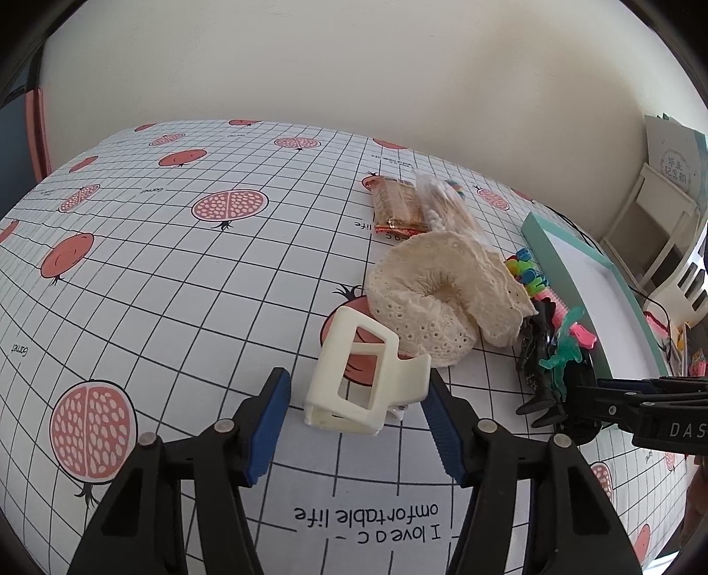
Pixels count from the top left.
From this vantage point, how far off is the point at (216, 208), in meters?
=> 0.216 m.
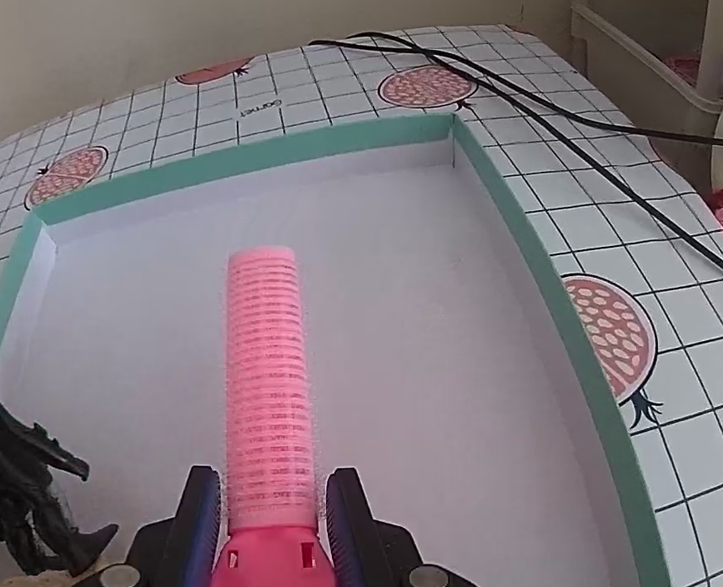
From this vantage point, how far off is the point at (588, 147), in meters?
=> 0.276 m.
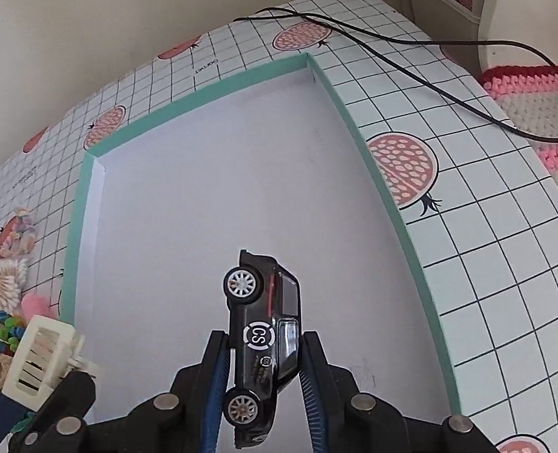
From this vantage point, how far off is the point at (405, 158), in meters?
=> 0.213 m.
